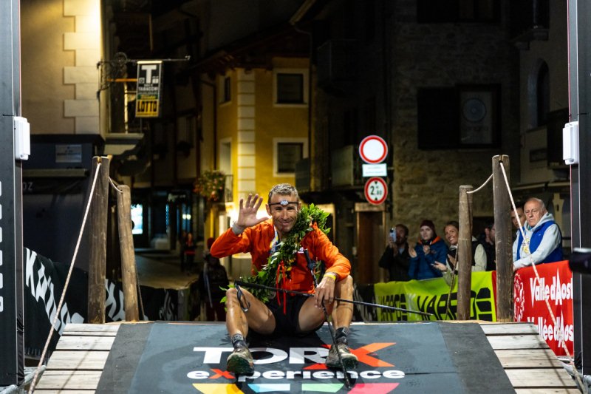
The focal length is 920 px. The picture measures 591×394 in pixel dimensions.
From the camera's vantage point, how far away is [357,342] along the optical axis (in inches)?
285

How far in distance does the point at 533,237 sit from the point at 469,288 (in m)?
0.80

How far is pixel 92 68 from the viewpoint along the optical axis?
1941 cm

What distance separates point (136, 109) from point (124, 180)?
16591 millimetres

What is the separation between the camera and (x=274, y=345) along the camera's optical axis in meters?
7.21

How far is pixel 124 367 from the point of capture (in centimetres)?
667

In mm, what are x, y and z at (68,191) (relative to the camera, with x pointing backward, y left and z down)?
(-18953, 4687, -122)

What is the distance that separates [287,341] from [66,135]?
13.0 meters

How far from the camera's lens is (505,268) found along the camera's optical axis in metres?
7.86

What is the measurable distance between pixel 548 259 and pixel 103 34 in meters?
14.2

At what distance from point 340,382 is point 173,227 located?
47.0 metres

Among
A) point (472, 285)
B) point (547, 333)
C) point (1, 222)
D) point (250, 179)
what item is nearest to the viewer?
point (1, 222)

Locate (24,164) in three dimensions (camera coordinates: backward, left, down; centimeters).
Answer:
(-1858, 549, -66)

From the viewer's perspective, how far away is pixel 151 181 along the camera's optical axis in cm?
5203

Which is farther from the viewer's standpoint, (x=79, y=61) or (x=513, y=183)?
(x=513, y=183)

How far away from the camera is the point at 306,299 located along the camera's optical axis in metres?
7.23

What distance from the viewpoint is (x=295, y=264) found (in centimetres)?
717

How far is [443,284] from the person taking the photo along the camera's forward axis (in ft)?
36.9

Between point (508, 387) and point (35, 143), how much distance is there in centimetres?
1469

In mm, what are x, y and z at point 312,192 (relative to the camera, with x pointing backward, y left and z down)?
(-32625, -617, -157)

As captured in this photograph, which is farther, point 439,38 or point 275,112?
point 275,112

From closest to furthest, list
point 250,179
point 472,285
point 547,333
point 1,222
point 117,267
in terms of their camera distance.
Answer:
point 1,222 < point 547,333 < point 472,285 < point 117,267 < point 250,179

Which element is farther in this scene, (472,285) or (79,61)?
(79,61)
